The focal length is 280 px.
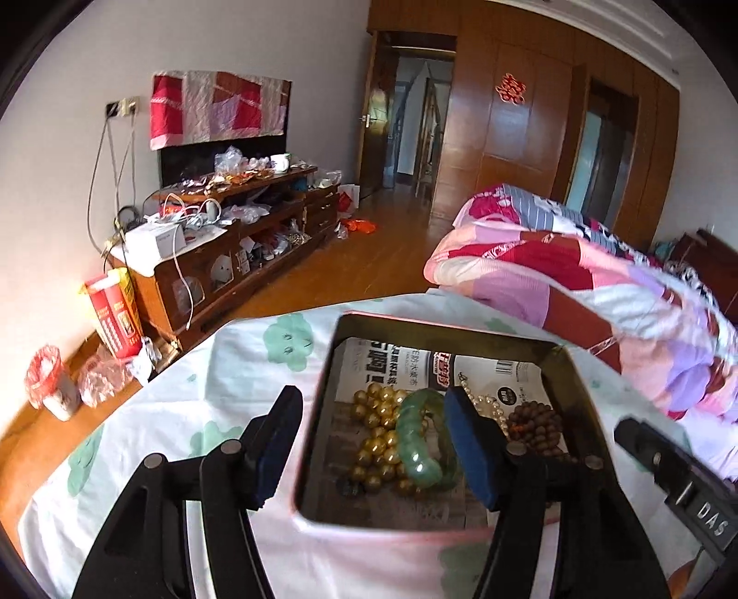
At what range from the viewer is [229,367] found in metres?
0.20

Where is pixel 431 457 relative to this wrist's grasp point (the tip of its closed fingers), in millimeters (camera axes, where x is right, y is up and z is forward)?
(31, -38, 3)

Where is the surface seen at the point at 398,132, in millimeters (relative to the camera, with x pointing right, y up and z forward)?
(372, 2567, 3325)

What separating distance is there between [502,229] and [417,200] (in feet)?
9.34

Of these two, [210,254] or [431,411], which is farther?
[210,254]

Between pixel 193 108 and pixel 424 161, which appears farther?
pixel 424 161

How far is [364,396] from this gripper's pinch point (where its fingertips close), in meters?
0.06

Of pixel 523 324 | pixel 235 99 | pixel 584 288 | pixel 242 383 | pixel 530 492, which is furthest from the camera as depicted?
pixel 235 99

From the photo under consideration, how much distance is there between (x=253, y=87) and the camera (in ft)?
3.29

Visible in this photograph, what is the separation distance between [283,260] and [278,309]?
0.34 metres

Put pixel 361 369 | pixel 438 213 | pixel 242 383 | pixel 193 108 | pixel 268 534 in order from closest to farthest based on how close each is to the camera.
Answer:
pixel 268 534, pixel 242 383, pixel 361 369, pixel 193 108, pixel 438 213

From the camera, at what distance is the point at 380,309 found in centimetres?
28.1

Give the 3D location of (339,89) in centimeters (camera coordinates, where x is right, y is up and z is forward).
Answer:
(-27.9, 195.2, 183.3)

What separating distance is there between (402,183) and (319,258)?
2898mm

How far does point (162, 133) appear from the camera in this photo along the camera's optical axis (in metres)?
0.70

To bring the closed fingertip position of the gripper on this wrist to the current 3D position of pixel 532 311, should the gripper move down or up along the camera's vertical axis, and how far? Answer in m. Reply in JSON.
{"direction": "up", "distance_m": 0.046}

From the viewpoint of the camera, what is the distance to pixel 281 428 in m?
0.09

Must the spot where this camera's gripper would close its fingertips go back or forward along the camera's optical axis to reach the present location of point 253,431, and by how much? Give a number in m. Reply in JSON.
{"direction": "back", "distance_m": 0.050}

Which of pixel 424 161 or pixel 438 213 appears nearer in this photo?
pixel 438 213

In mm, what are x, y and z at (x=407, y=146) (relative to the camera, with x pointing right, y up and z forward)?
(516, 2487, 3566)

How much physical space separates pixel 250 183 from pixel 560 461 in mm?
1255

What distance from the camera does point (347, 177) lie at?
258.9 cm

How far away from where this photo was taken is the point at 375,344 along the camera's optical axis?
0.23 m

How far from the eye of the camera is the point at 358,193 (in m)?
2.58

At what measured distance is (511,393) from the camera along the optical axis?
218mm

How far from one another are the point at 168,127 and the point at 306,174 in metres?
0.85

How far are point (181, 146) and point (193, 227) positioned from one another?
1.371 ft
